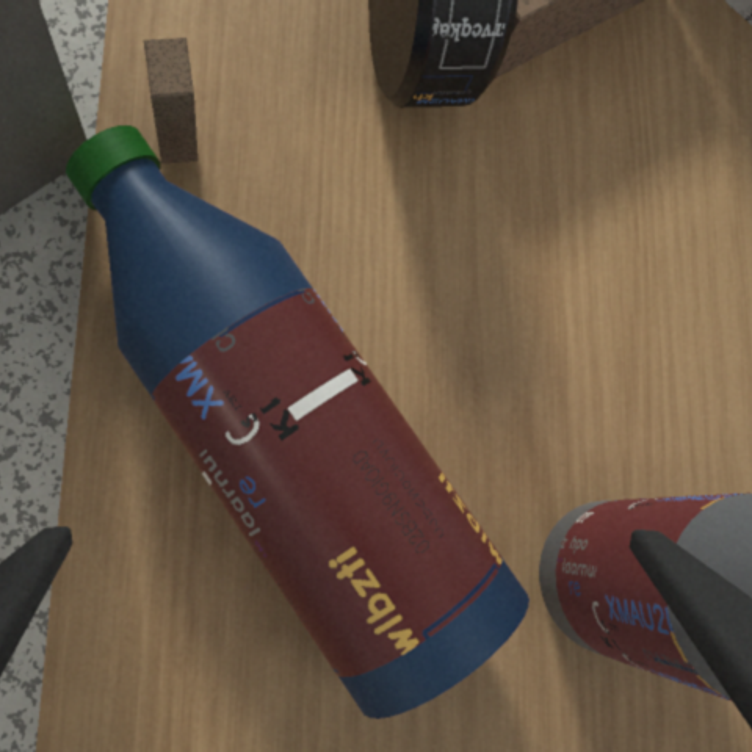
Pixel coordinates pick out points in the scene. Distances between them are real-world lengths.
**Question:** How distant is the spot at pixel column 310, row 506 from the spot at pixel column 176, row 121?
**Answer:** 15 cm.

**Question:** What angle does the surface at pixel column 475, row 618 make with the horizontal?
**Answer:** 15°.

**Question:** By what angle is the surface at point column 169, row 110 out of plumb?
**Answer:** 0°.

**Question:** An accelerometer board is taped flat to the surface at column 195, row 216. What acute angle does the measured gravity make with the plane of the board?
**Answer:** 54°.

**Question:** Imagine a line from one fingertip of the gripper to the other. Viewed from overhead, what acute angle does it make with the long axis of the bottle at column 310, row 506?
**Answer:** 55°.

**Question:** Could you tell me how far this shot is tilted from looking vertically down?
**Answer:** 16°.

